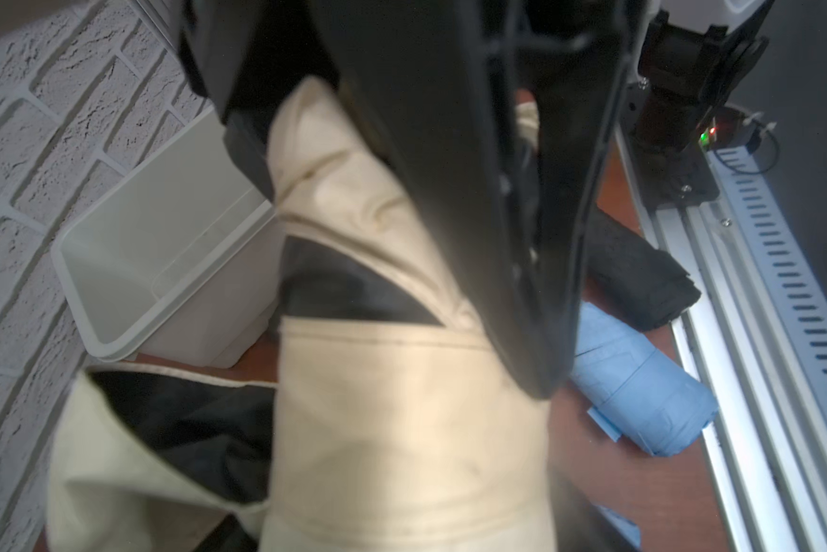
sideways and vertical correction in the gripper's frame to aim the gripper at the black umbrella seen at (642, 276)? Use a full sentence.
To center the black umbrella seen at (642, 276) on the tool axis, the gripper moves 214 millimeters right and 34 millimeters down.
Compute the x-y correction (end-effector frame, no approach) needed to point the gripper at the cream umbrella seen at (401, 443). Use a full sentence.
To line the gripper up with the cream umbrella seen at (401, 443), it should move 2 millimeters left and 44 millimeters up.
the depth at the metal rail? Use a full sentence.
The distance between the lens and the metal rail is 291 millimeters.
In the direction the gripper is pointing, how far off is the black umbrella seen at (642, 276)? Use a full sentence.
The axial distance from the jaws to the black umbrella seen at (642, 276) is 212 millimeters.
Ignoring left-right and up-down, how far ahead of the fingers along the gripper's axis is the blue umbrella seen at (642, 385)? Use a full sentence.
Only counting the approach direction, the blue umbrella seen at (642, 385) is forward of the fingertip plane by 142 millimeters.
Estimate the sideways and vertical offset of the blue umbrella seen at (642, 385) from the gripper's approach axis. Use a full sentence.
The in-plane displacement from the gripper axis to the blue umbrella seen at (642, 385) amounts to 189 millimeters right and 95 millimeters down.
